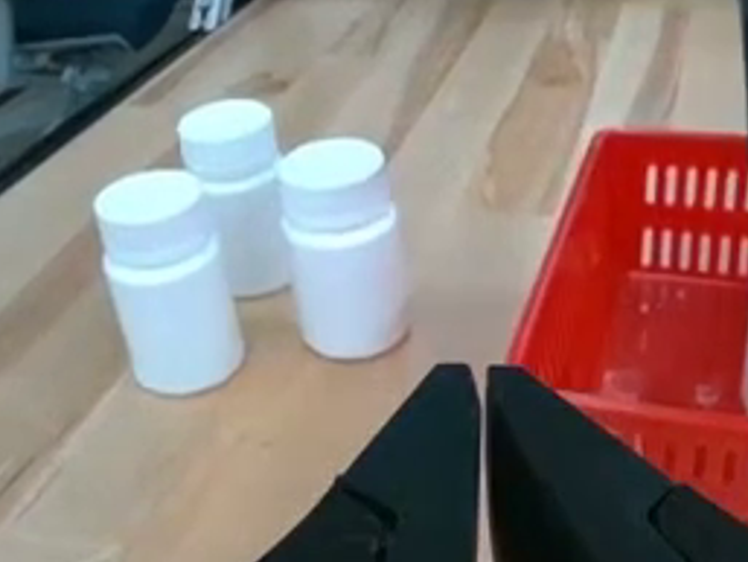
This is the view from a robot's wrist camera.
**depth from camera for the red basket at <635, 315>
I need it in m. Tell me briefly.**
The depth of the red basket at <635, 315> is 0.345m.

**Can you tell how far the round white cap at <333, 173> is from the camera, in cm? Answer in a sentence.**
The round white cap at <333, 173> lies at roughly 31.3cm from the camera.

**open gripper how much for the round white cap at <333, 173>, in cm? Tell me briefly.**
The width of the round white cap at <333, 173> is 3.4cm.

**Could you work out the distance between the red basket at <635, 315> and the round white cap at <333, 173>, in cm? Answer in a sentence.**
A straight line from the red basket at <635, 315> to the round white cap at <333, 173> would be 12.3cm long.

